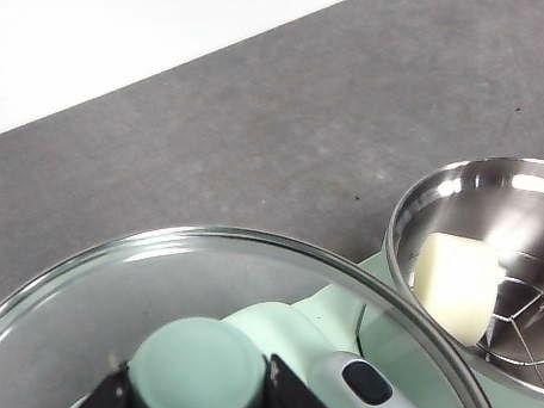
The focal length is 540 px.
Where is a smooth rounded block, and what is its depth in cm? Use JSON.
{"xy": [457, 286], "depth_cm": 29.5}
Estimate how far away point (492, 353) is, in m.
0.31
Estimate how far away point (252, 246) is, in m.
0.19
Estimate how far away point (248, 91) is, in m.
0.61
